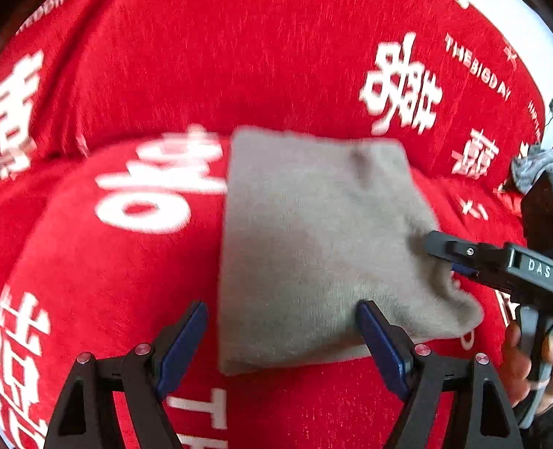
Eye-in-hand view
By my estimate, the spot at (169, 158) is 29.6 centimetres from the camera.
By my estimate, the spot at (313, 421) is 11.2 centimetres from the camera.
By my estimate, the spot at (217, 97) is 28.9 centimetres from the camera.
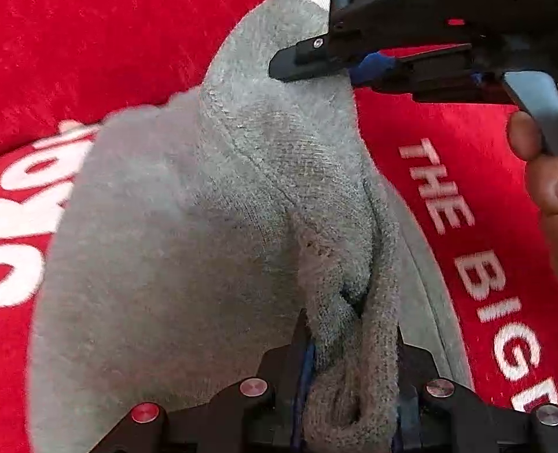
By my estimate, the spot at (126, 282) is 15.7 centimetres from the camera.
By my estimate, the spot at (173, 288) is 15.4 centimetres from the camera.
By my estimate, the spot at (382, 33) is 10.9 centimetres from the camera.
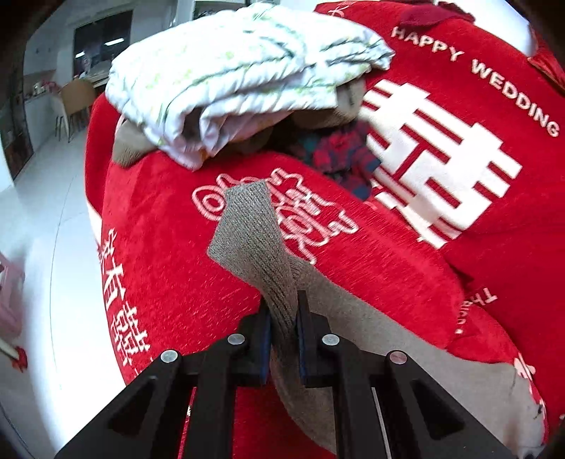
By my estimate, the spot at (264, 166) is 35.0 centimetres from the camera.
By my estimate, the spot at (173, 190) is 27.7 centimetres from the camera.
By my estimate, the spot at (185, 359) is 6.8 centimetres from the camera.
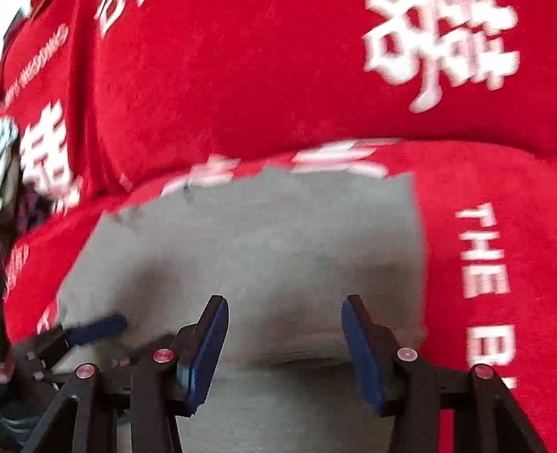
By my estimate, the spot at (395, 139) is 32.4 centimetres from the camera.
By my estimate, the spot at (329, 142) is 35.0 centimetres from the camera.
By my estimate, the spot at (364, 243) is 20.7 centimetres from the camera.
